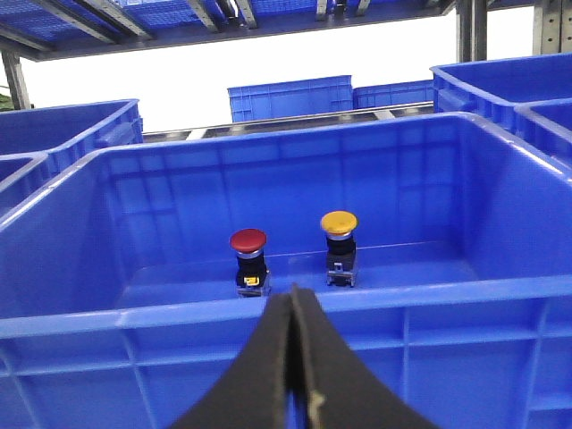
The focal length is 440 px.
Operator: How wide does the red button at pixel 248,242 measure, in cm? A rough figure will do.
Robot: 4 cm
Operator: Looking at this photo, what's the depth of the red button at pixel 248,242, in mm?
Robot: 458 mm
